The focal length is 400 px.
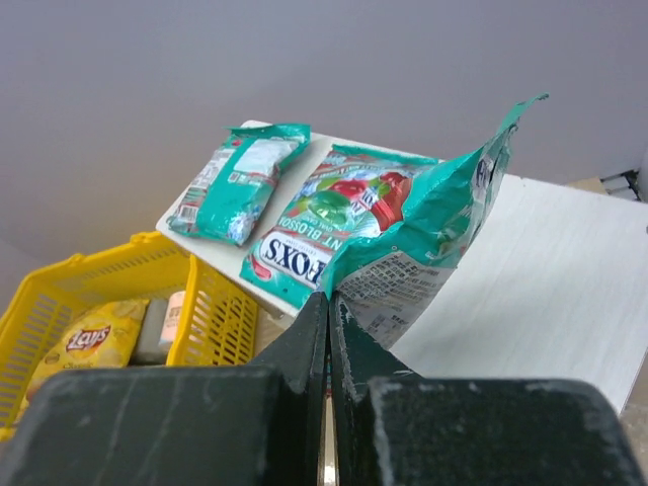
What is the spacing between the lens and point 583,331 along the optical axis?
9.93 inches

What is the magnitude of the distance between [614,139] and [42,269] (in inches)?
41.17

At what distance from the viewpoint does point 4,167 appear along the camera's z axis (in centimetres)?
66.6

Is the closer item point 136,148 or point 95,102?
point 95,102

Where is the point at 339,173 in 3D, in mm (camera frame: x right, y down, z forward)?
(7, -72, 380)

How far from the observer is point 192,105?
1.874 feet

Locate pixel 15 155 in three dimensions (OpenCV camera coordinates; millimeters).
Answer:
(-517, -153, 643)

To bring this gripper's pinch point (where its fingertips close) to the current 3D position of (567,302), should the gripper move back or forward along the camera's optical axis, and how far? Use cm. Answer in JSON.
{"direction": "forward", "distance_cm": 11.6}

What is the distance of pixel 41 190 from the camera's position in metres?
0.71

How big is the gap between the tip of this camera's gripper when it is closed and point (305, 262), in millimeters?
193

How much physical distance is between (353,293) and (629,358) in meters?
0.20

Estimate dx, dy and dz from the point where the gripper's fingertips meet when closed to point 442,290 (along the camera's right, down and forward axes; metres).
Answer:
(0.086, 0.013, 0.157)

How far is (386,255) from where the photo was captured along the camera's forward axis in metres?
0.13

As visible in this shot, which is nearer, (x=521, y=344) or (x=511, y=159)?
(x=521, y=344)

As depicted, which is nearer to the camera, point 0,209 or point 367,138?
point 367,138

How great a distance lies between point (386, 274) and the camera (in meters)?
0.14

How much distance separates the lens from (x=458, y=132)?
61.1cm

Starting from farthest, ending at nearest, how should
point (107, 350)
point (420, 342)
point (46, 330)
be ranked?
1. point (46, 330)
2. point (107, 350)
3. point (420, 342)

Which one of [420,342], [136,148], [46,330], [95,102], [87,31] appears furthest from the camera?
[46,330]

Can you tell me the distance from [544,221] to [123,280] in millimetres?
764

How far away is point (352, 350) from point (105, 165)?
71.1 centimetres

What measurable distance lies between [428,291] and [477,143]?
1.781 ft

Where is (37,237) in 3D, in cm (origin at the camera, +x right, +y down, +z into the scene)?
(-61.6, -2.5, 82.4)

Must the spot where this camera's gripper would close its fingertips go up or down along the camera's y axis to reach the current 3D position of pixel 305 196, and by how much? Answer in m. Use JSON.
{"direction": "up", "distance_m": 0.068}

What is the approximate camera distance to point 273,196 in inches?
17.25

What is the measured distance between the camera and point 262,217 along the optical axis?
0.43 metres

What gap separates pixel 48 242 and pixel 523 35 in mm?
945
